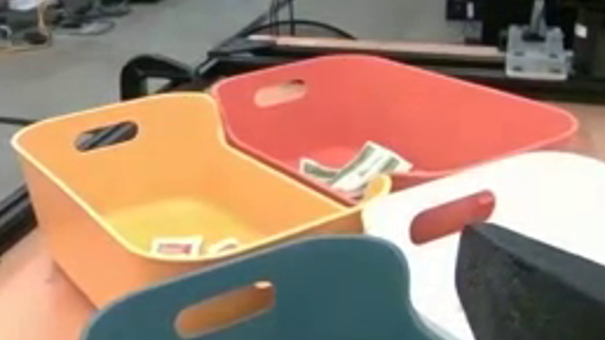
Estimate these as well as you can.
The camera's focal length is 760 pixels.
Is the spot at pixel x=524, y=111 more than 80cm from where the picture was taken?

no

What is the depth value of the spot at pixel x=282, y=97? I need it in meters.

I'd estimate 0.587m.

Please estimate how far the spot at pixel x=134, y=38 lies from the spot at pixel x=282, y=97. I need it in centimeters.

It's about 280.9cm.

